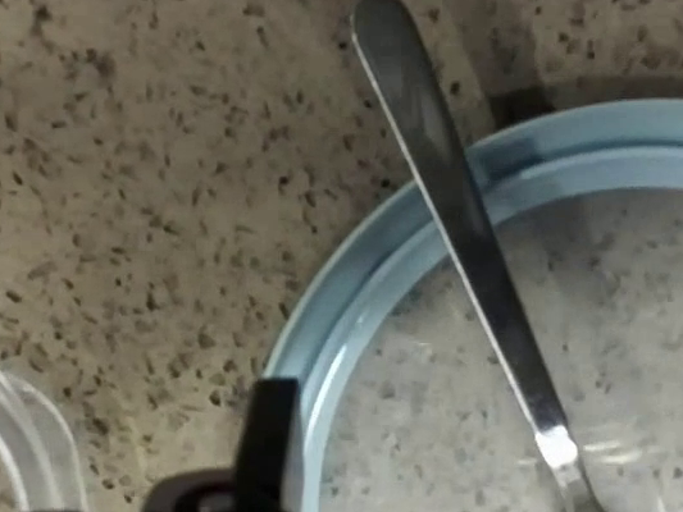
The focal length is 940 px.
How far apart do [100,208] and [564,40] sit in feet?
0.378

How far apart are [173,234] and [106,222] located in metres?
0.016

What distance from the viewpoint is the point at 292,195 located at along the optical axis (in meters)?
0.223

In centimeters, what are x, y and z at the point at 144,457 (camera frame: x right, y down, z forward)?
(-4.7, 4.8, 22.2)

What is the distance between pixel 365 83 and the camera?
0.733 feet

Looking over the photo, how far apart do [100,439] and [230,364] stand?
1.39 inches

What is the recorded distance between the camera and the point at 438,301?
22.1 cm

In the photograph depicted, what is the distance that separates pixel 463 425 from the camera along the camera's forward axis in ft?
0.725

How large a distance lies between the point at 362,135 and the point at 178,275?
5.4 centimetres

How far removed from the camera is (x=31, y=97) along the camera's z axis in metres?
0.224

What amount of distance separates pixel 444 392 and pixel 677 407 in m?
0.056

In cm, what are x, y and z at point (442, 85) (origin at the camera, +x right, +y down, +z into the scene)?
(2.4, -4.0, 22.2)

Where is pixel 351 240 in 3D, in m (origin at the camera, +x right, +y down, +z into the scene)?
(0.002, -0.003, 0.210)

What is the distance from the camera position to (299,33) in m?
0.224

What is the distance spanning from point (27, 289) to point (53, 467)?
4.2cm

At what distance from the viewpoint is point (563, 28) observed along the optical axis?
0.222 m

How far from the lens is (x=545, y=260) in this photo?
22.0 centimetres

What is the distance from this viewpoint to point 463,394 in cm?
22.1
